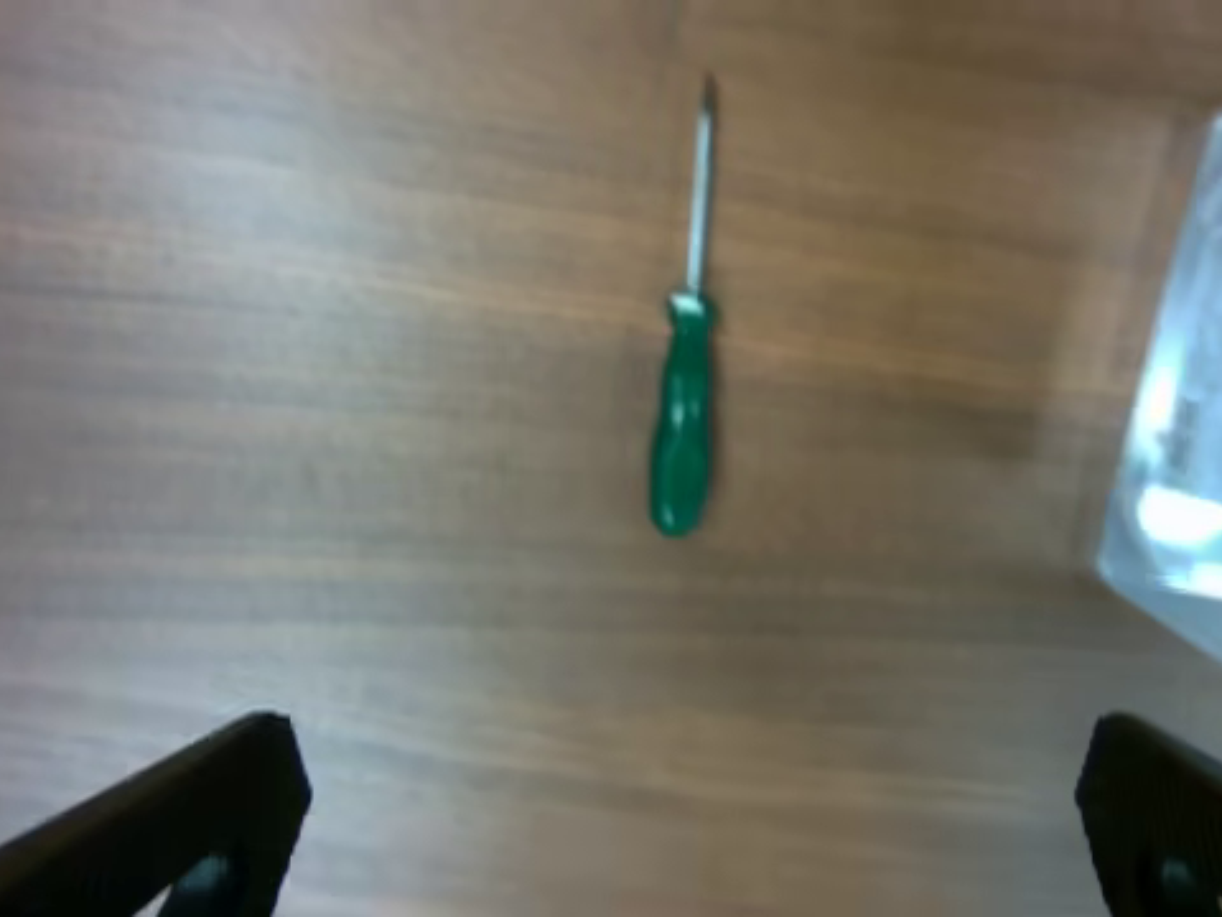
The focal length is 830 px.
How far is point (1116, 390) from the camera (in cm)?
27.5
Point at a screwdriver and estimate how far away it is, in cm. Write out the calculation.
Position in the image: (683, 441)
Edges: (675, 536), (713, 79)
Apparent size = √((713 - 675)² + (536 - 79)²) = 459 px
Actual size ≈ 13.7 cm
Depth = focal length × actual size / apparent size = 830 × 13.7 / 459 = 24.8 cm
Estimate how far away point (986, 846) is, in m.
0.300
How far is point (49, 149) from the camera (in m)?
0.229
